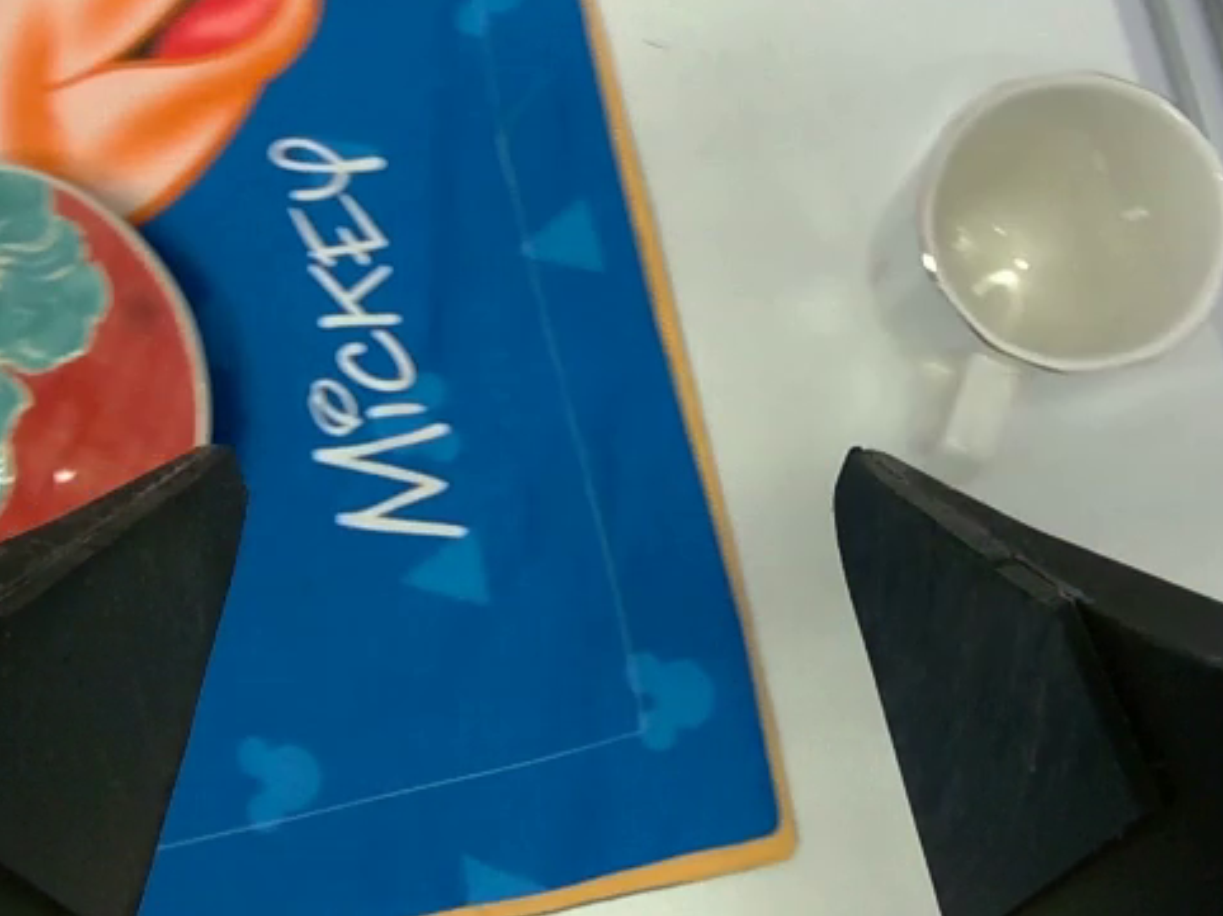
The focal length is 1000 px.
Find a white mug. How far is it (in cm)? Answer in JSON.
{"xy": [1074, 234], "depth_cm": 31.1}
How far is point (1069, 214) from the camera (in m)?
0.309
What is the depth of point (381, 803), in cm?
37.8
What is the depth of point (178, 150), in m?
0.417
